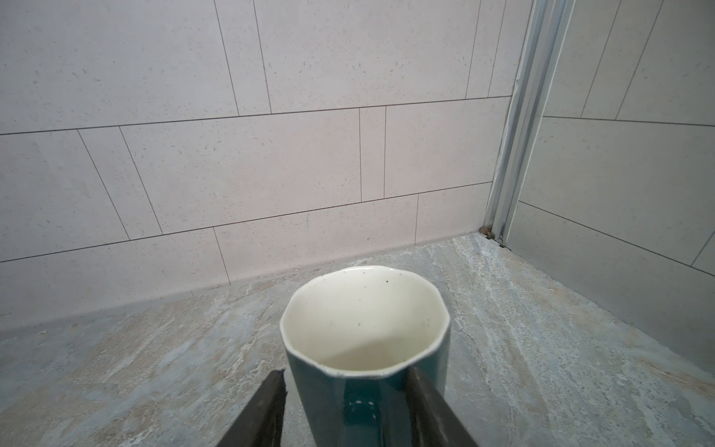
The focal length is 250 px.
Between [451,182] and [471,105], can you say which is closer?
[471,105]

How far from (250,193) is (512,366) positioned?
343 millimetres

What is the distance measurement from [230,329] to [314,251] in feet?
0.53

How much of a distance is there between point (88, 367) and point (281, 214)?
0.25m

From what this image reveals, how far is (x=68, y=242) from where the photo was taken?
0.985 ft

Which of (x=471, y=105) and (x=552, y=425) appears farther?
(x=471, y=105)

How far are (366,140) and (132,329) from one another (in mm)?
361

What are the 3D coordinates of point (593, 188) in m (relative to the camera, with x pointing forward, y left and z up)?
(0.327, -0.326, 0.064)

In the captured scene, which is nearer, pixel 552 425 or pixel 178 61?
pixel 552 425

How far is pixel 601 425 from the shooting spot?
183mm

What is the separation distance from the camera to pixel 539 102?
36.4cm

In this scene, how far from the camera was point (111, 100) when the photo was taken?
260mm

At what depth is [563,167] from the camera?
13.99 inches

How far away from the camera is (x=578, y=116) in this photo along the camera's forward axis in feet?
1.08

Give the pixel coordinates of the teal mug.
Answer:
(364, 329)

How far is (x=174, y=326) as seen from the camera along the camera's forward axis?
0.29 m

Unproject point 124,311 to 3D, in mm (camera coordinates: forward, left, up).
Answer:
(313, 274, -82)

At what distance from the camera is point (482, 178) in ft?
1.42
